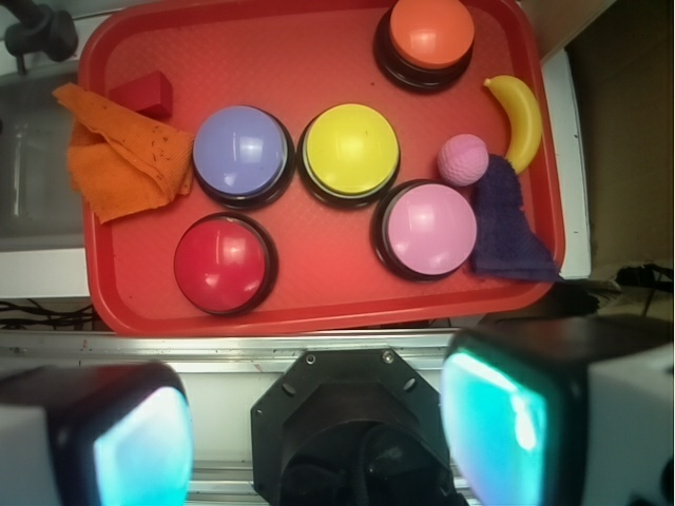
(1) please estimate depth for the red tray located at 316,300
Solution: 29.9 cm
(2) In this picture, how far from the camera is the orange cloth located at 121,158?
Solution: 27.3 cm
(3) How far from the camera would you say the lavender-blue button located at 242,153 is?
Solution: 26.4 cm
